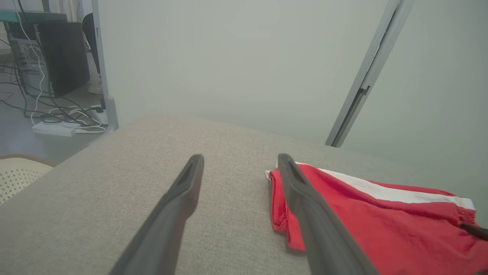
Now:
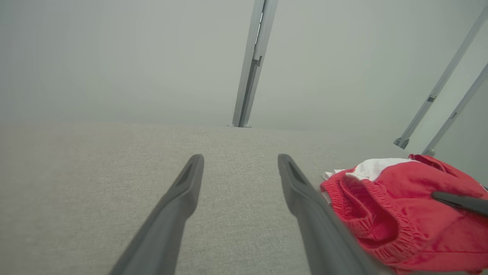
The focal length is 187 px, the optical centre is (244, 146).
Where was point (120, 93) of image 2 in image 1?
[240, 104]
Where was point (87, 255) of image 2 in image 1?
[260, 207]
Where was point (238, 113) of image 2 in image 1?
[334, 135]
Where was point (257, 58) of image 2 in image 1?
[364, 87]
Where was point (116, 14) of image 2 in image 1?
[254, 45]
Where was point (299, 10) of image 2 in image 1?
[419, 45]
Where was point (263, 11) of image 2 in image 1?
[379, 45]
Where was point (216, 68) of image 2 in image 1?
[323, 92]
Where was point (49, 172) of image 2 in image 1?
[223, 151]
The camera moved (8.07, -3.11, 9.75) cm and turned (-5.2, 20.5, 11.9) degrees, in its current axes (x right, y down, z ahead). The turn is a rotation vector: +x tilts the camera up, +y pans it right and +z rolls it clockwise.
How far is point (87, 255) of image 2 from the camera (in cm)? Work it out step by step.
Match in image 1: (260, 207)
Lens distortion: too large to triangulate
Estimated depth ≈ 15.1 cm
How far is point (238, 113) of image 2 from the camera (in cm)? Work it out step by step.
Match in image 1: (334, 135)
Lens distortion: small
Corrected for the turn = (334, 135) rotated by (5.2, -20.5, -11.9) degrees = (257, 109)
Disparity in x = 257 − 238 = 19 px
Pixels from centre = 257 − 244 = 13 px
Depth = (focal length × move right − pixels from centre × move ahead) / disparity = (187 × 8.07 − 13 × 9.75) / 19 = (1509.09 − 126.75) / 19 = 1382.34 / 19 = 72.8 cm
